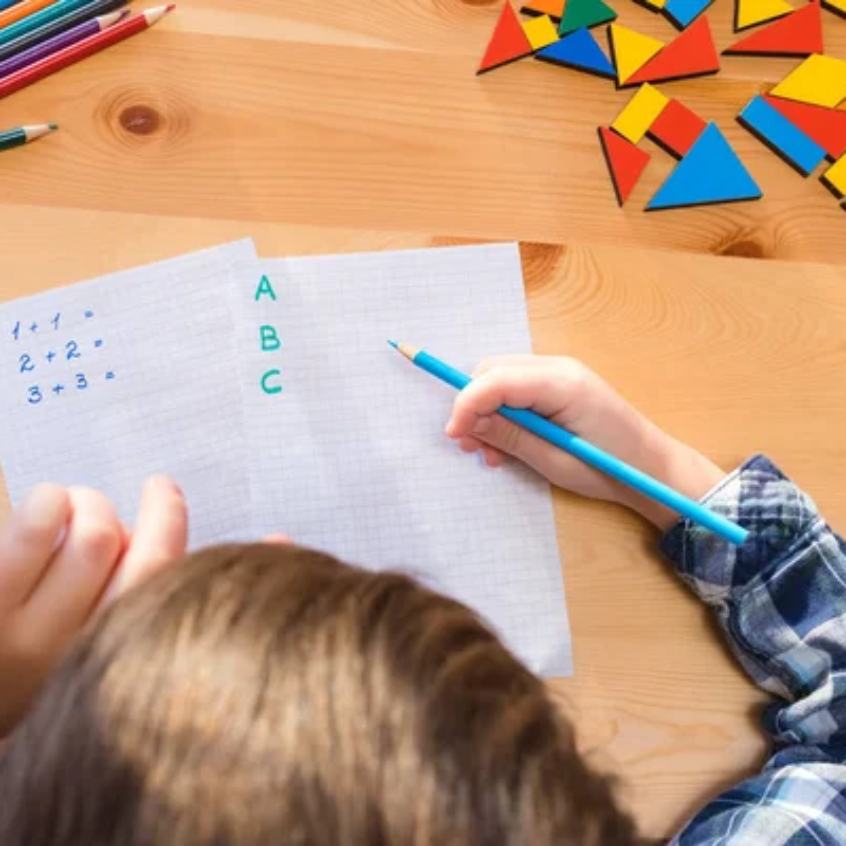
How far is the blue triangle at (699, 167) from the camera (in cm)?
68.7
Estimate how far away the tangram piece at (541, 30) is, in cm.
69.6
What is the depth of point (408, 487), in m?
0.646
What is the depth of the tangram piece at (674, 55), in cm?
69.9
